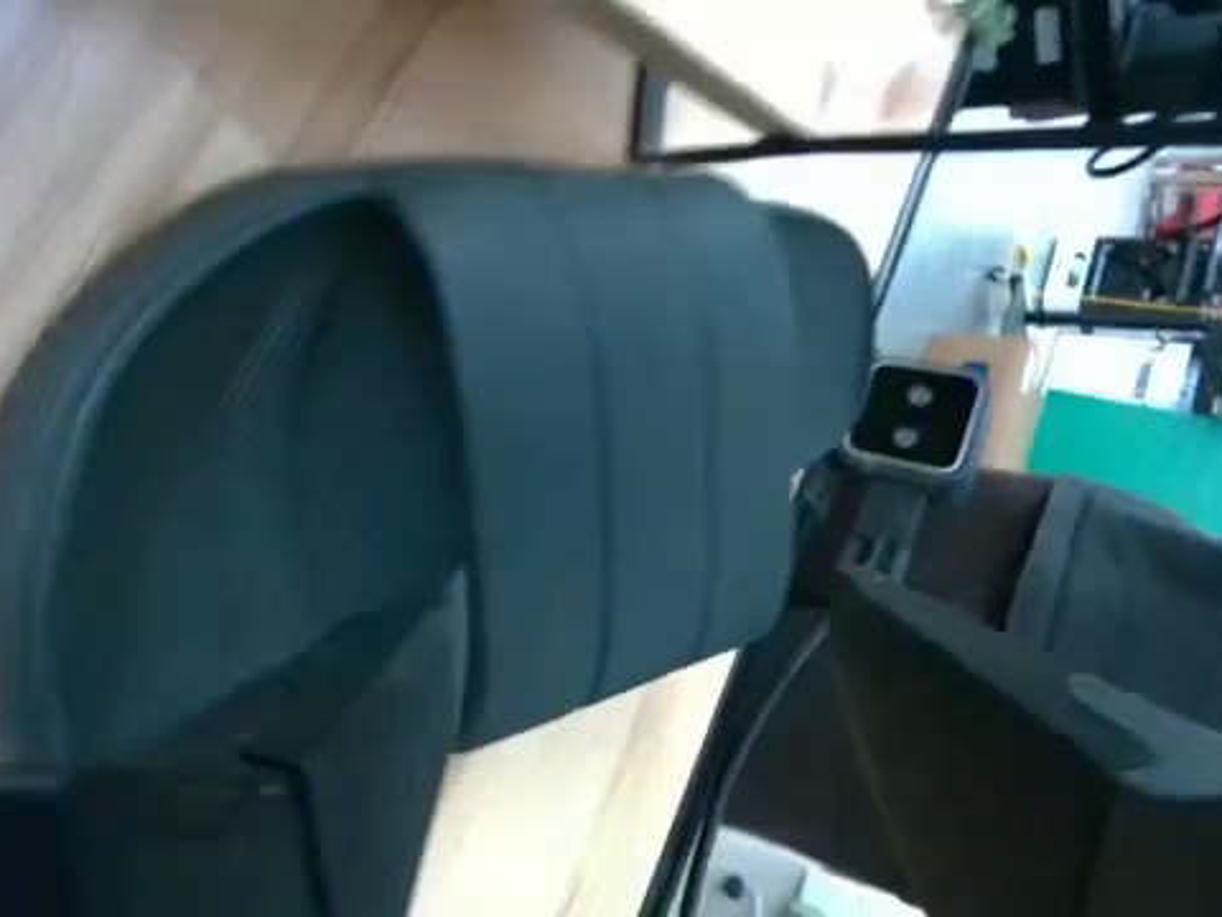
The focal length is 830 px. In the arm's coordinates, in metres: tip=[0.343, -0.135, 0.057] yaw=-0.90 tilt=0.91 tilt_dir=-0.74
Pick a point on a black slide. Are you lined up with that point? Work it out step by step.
Black slide: at (408, 459)
Spot straight below the gripper: (522, 569)
Gap right in the image ≈ -0.003 m
Gap up in the image ≈ 0.015 m
Image right, in the arm's axes = (cos(yaw), sin(yaw)) = (cos(-0.90), sin(-0.90)) = (0.622, -0.783)
Image up, in the arm's axes = (-sin(yaw), cos(yaw)) = (0.783, 0.622)
Move = gap right · image right + gap up · image up = -0.003 · (0.622, -0.783) + 0.015 · (0.783, 0.622) = (0.010, 0.012) m
Target = tip + move = (0.343, -0.135) + (0.010, 0.012) = (0.353, -0.123) m
Distance to move = √(0.010² + 0.012²) = 0.016 m
Lined up (within 0.02 m)? 0.016 < 0.02, so yes
